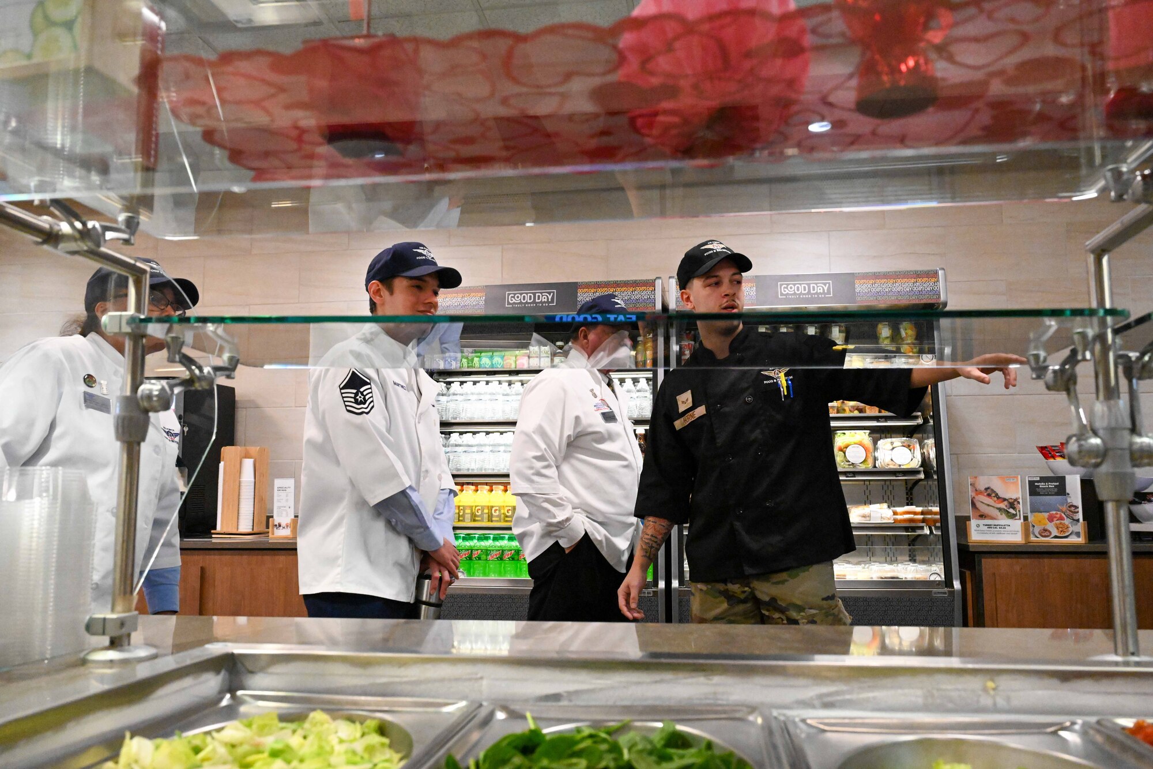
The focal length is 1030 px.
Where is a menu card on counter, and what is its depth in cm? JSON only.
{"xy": [995, 509], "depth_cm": 375.7}
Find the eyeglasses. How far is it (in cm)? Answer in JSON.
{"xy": [161, 303], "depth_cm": 201.9}
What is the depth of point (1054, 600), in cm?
367.0
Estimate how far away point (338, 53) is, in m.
1.324
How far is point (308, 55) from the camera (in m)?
1.331
